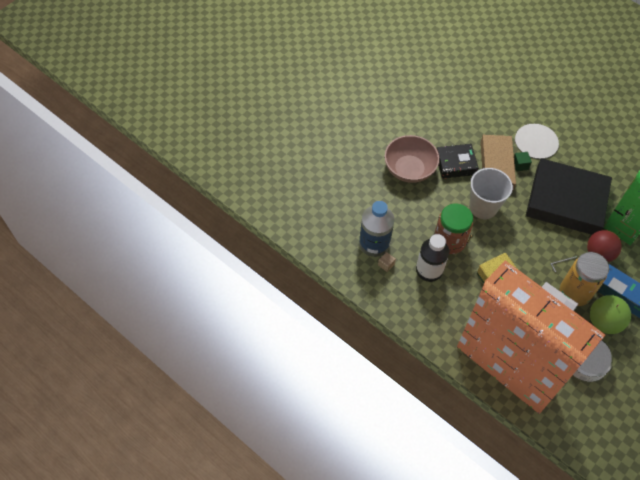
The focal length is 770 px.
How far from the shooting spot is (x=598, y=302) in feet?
4.921

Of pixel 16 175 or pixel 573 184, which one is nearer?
pixel 573 184

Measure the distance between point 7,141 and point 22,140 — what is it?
12.0 cm

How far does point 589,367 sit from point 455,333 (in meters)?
0.256

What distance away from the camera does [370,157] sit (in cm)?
173.5

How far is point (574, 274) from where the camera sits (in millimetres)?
1483

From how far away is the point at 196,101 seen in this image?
1809mm

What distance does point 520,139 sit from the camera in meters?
1.761

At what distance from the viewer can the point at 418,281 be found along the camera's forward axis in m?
1.579

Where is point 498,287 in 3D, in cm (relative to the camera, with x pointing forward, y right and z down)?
(125.5, 29.0, 7.7)

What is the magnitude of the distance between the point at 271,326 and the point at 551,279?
647mm

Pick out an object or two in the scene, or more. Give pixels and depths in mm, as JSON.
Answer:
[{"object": "cube", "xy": [522, 161], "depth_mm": 1698}, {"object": "box", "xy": [526, 337], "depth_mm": 1289}]

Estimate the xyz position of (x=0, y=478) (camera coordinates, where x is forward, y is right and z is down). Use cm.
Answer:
(218.7, -90.5, 67.6)

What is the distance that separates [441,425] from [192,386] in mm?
1238

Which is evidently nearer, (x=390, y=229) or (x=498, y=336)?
(x=498, y=336)

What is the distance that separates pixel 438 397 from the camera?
7.625 ft

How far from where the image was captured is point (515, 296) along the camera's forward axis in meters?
1.247

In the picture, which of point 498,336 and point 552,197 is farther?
point 552,197
